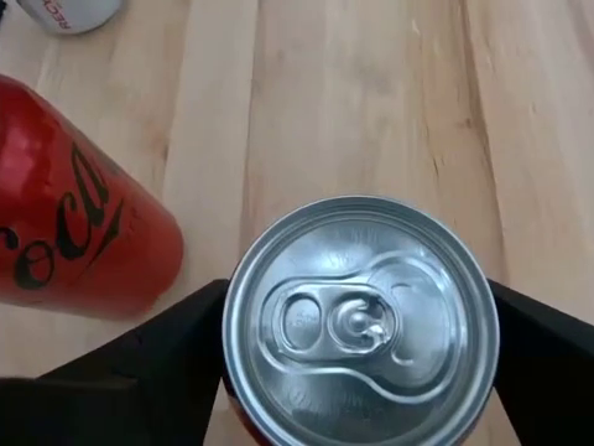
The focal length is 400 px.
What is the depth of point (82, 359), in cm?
6.4
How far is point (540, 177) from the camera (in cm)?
21.9
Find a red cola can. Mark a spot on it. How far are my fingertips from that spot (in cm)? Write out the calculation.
Where the fingertips would meet: at (356, 294), depth: about 10.9 cm
Red cola can: at (53, 237), depth: about 11.5 cm
Ahead = object depth - fingertip depth = 11.5 - 10.9 = 0.6 cm
Right of the fingertips: about -8.7 cm
Down from the fingertips: about -1.5 cm
Straight-line distance = sqrt(ahead^2 + right^2 + down^2) = sqrt(0.6^2 + (-8.7)^2 + (-1.5)^2) = 8.8 cm
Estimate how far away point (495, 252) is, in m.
0.206
